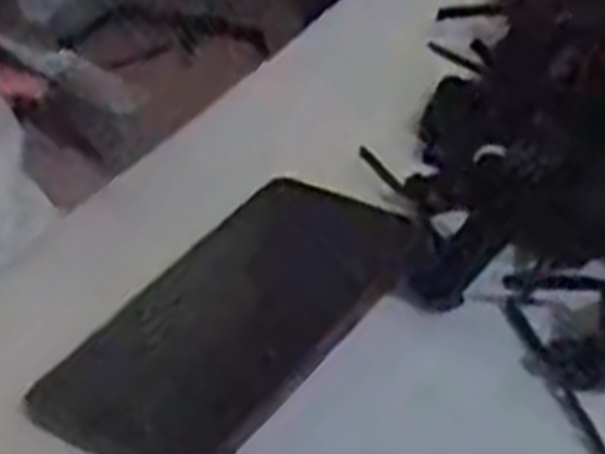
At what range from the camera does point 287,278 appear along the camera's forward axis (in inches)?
20.21

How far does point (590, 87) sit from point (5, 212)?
27.90 inches

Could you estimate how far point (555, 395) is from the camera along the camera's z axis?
1.518ft

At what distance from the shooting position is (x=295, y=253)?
524 mm

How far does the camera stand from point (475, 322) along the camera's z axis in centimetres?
48.6

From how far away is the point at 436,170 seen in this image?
0.55 meters

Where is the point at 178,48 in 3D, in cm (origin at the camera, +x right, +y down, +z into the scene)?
(-15.5, -22.4, 163.7)

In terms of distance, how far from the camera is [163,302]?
0.50m

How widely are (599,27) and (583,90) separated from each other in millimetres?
38

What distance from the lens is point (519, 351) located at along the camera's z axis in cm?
47.8

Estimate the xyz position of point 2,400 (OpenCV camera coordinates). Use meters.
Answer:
(-0.105, 0.061, 0.451)

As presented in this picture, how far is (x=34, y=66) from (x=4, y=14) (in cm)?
7.2

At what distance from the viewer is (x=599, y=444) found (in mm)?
444

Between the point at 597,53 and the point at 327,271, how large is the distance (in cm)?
15.7

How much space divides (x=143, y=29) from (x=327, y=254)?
1.25 metres

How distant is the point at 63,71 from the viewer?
5.108 feet

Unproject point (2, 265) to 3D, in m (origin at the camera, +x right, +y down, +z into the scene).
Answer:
(-0.266, 0.034, 1.147)
